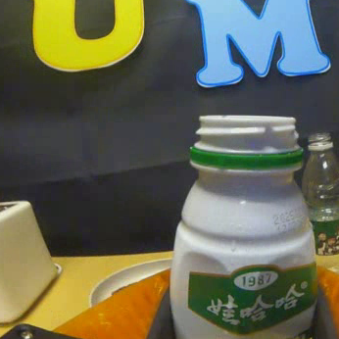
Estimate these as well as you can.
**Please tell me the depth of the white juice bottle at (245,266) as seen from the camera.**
3.6 in or so.

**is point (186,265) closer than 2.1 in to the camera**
nope

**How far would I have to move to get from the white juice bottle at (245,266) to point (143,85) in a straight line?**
Around 26.8 in.

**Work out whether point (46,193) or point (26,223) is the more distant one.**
That would be point (46,193).

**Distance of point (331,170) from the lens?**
Looks like 11.8 in.

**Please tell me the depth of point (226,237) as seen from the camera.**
Depth: 3.7 in.

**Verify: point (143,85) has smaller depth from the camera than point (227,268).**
nope

